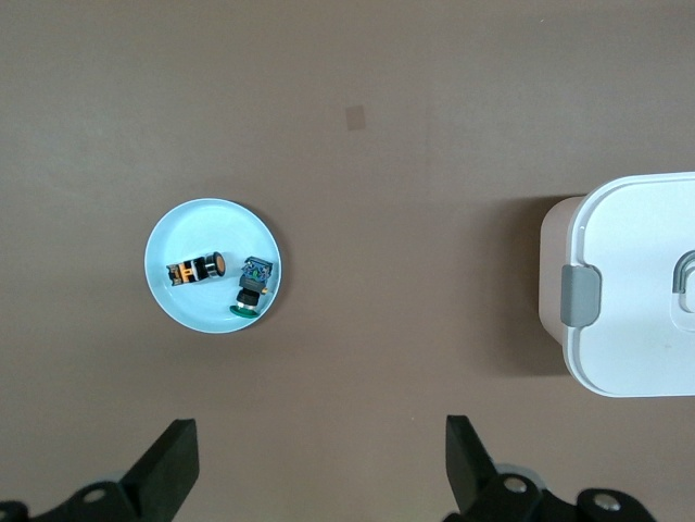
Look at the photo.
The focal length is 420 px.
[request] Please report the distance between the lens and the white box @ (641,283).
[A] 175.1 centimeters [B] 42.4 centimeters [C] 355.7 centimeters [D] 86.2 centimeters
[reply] B
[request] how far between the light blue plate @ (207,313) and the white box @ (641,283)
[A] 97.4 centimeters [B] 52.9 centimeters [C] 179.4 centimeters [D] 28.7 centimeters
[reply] B
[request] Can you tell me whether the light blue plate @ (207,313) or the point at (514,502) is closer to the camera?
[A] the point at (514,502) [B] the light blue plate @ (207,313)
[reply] A
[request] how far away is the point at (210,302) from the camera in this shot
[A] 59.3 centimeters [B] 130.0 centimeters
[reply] A
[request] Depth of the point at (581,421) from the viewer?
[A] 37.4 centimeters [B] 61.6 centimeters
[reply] B
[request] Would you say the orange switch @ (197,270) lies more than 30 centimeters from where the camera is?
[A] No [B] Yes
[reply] B
